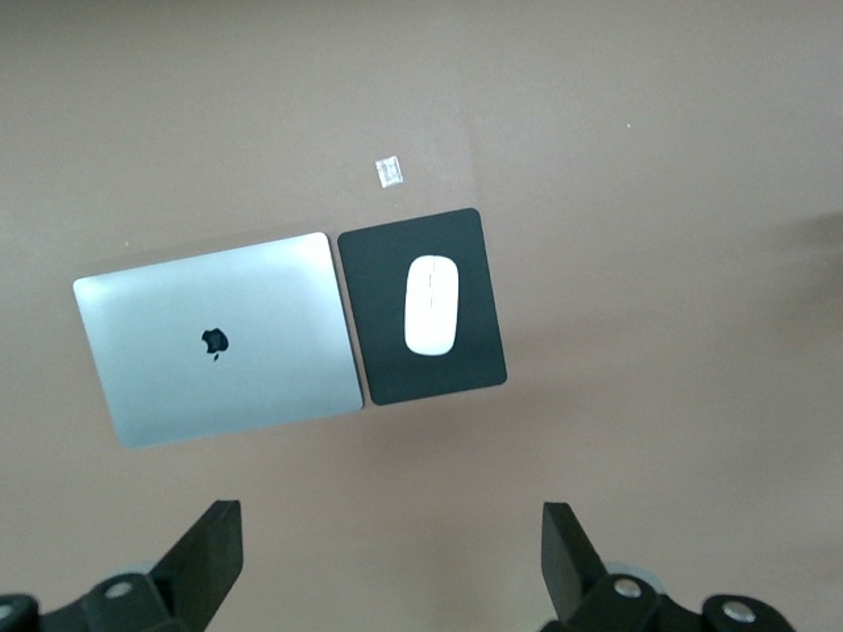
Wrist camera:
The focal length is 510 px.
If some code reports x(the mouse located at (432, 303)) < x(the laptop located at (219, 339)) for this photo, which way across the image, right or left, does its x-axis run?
left

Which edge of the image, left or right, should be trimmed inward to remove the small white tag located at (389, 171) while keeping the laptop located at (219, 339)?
right

